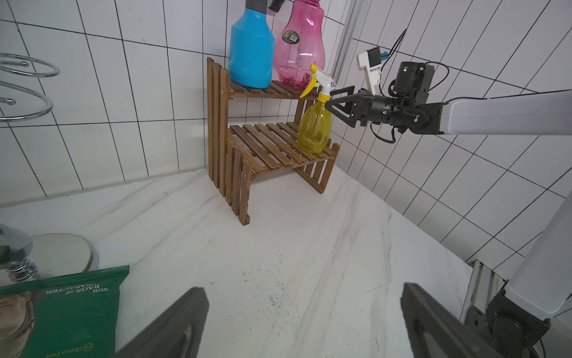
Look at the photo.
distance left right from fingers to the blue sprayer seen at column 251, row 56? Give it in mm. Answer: 89 millimetres to the left
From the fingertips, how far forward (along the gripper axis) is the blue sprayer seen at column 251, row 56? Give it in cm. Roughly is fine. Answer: 40 centimetres
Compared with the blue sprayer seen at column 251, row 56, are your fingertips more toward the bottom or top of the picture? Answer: bottom
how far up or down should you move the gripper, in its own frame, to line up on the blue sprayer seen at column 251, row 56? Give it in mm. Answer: 113 millimetres up
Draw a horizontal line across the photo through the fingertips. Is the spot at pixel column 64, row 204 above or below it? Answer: above
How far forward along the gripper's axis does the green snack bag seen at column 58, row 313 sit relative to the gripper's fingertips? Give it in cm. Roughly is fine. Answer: 9 centimetres
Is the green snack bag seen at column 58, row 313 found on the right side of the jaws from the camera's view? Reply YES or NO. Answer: NO
